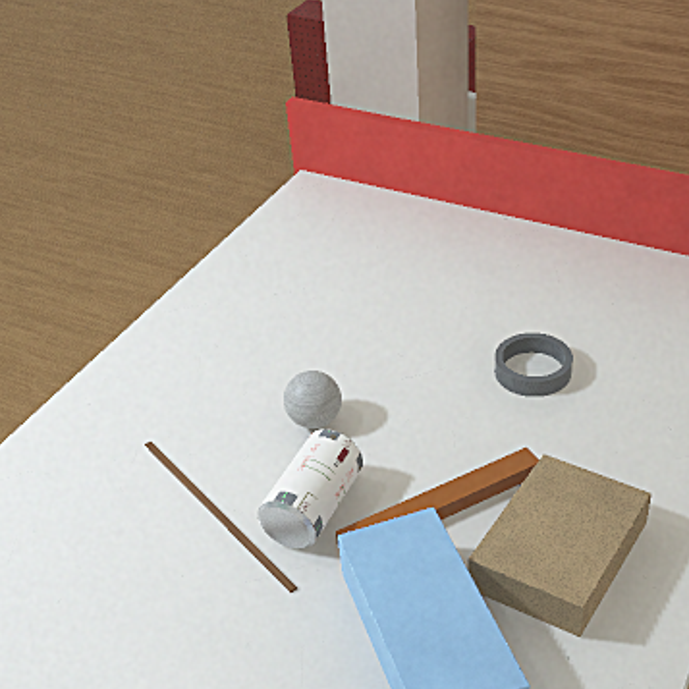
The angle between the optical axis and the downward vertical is 53 deg.
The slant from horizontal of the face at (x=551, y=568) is 0 deg.
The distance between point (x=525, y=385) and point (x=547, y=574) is 12.4 in.
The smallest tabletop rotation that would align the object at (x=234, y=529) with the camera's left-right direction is 53 deg.
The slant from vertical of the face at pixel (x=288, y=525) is 0 deg.
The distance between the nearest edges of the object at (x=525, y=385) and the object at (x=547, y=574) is 5.7 in.
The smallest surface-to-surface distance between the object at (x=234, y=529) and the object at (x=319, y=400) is 5.2 in.
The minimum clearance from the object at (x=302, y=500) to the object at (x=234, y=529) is 0.7 in.
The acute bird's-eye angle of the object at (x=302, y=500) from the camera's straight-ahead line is 29 deg.
